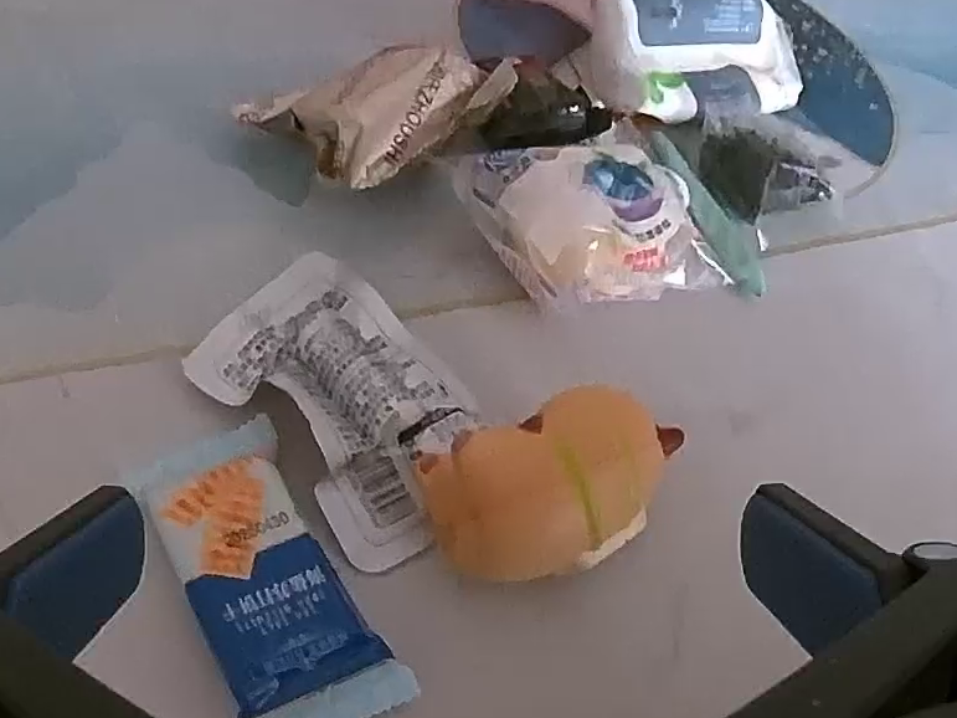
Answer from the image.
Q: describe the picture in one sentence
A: Between two dark gripper fingers, an orange animal-shaped toy lies next to a blue-and-white snack packet and a white printed package, with a pile of assorted wrappers and packages behind them.
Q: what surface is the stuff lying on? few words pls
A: a pale, smooth tabletop-like surface
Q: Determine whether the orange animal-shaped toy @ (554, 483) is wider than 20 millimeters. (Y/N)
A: Y
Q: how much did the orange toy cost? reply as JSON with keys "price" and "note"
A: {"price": null, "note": "can't tell the price from the photo"}
